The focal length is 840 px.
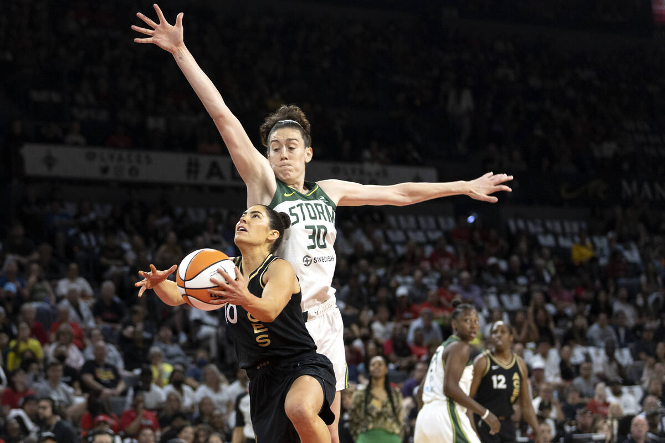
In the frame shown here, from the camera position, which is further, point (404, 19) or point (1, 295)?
point (404, 19)

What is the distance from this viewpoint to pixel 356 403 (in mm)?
10086

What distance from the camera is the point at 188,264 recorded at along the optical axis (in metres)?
4.62

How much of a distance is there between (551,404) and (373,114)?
11334 millimetres

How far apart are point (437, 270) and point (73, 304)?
783 cm

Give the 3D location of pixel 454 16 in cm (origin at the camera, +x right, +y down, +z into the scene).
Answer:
(379, -635, 2606)

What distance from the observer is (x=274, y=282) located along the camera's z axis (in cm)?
445

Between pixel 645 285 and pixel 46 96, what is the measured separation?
13.5 meters

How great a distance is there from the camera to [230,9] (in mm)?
23344

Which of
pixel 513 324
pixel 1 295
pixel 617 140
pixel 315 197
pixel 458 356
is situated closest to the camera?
pixel 315 197

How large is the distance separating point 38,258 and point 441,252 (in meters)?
8.36

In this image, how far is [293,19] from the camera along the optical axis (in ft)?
77.2

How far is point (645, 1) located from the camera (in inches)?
1086

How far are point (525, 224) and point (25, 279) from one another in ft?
41.2

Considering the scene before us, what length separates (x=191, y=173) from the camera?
17828mm

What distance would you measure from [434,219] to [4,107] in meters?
10.4

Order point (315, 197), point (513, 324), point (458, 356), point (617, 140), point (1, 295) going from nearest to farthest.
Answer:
point (315, 197), point (458, 356), point (1, 295), point (513, 324), point (617, 140)

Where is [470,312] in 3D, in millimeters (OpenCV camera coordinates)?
(1240, 816, 7570)

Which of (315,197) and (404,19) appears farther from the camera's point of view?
(404,19)

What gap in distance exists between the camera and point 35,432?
388 inches

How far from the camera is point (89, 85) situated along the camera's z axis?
1820cm

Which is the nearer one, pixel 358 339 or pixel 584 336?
pixel 358 339

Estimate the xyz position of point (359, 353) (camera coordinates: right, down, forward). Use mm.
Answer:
(430, 2062, 13172)
